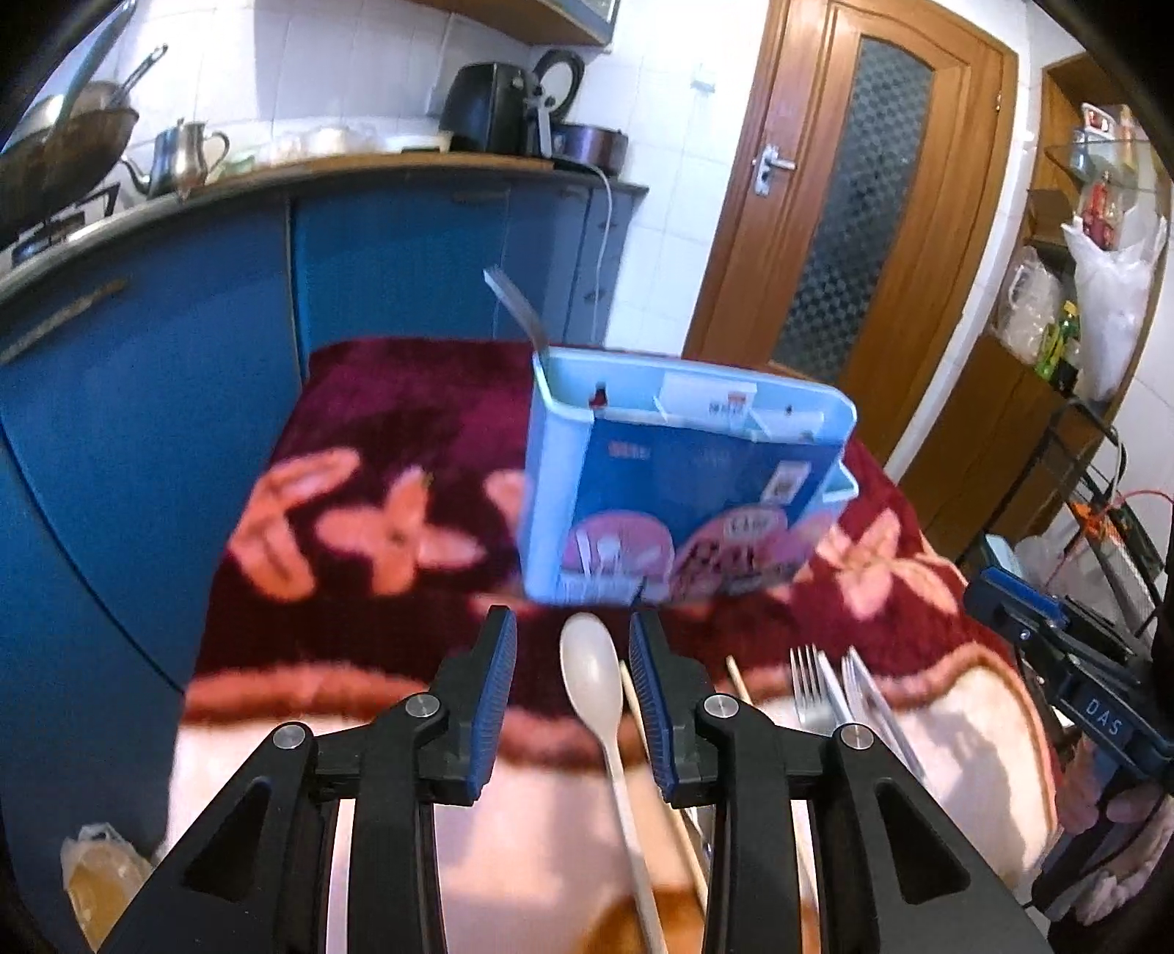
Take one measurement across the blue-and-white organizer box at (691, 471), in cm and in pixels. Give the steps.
True size: about 12.8 cm
Endpoints: (682, 600), (700, 363)
Size in the image = sqrt((700 - 682)^2 + (600 - 363)^2) = 238 px
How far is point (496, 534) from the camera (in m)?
0.270
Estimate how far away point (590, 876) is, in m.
0.134
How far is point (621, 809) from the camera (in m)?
0.154
